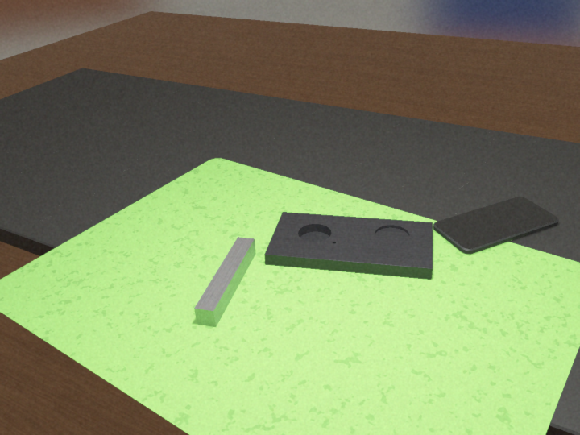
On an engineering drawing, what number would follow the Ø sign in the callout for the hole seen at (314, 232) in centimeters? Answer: 4.3 centimeters
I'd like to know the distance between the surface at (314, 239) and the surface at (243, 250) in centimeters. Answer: 10.0 centimeters
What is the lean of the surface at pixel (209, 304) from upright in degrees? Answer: 90°
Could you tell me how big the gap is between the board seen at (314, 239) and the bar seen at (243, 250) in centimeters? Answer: 1.8 centimeters
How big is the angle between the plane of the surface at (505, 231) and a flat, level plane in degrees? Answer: 0°
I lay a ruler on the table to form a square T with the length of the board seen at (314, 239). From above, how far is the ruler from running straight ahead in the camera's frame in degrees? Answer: 12°
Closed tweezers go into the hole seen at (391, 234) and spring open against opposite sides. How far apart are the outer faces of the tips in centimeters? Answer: 4.4 centimeters
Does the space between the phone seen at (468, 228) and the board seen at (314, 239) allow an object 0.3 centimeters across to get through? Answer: yes
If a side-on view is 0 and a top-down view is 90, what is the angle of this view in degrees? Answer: 32°
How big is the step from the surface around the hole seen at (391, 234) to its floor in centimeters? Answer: 0.4 centimeters
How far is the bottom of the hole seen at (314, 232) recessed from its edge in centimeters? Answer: 1.2 centimeters
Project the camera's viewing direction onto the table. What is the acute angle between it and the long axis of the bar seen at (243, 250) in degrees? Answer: 17°
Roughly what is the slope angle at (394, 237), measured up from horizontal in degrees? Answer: 0°
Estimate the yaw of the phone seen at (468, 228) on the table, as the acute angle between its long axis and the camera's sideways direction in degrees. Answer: 24°
